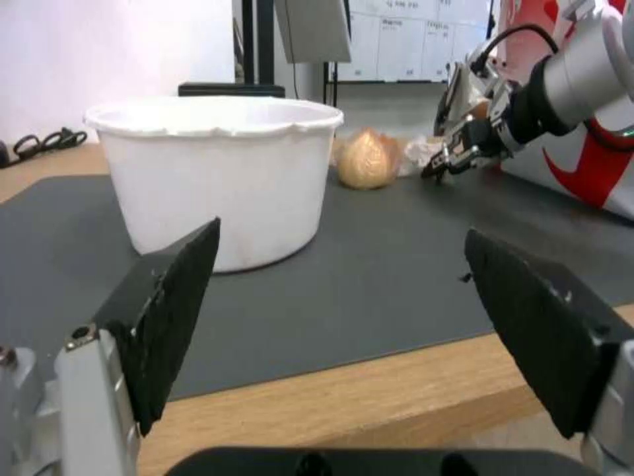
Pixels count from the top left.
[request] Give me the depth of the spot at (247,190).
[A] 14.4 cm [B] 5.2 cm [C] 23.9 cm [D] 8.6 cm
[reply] C
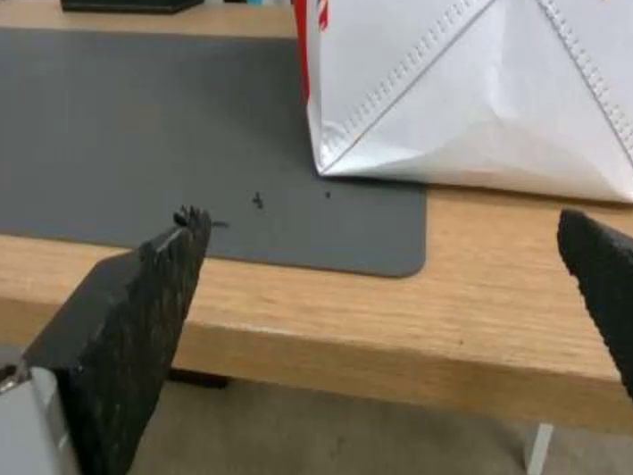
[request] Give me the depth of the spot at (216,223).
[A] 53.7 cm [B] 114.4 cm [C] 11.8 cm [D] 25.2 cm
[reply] D
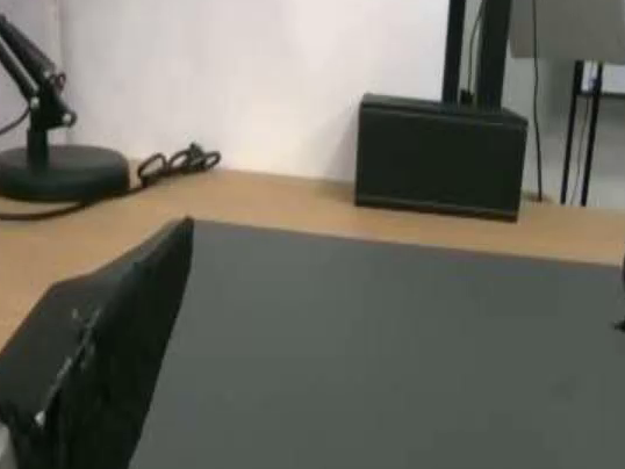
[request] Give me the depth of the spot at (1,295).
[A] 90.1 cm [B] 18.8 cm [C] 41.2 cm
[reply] C
